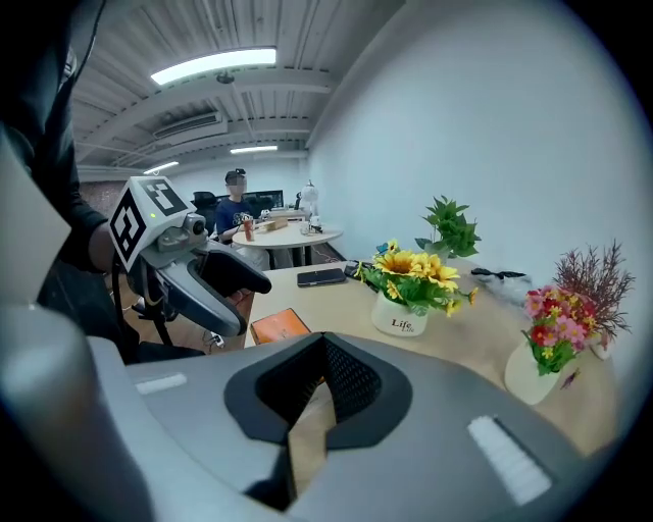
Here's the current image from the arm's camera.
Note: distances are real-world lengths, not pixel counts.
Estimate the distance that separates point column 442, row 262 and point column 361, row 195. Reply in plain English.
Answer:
About 141.8 centimetres.
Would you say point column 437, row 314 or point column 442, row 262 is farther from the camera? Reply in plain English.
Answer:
I think point column 442, row 262.
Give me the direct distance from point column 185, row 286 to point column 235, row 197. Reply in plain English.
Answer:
My estimate is 145.3 centimetres.
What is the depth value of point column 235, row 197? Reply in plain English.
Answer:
Around 124.4 centimetres.
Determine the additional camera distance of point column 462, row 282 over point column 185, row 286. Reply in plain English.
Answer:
32.9 centimetres farther.
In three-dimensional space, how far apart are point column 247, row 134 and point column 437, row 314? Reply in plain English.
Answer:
Looks like 431.4 centimetres.
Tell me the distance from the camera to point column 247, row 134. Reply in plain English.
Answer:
Depth: 272.5 centimetres.
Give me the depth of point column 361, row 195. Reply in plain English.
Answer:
Somewhere near 162.3 centimetres.
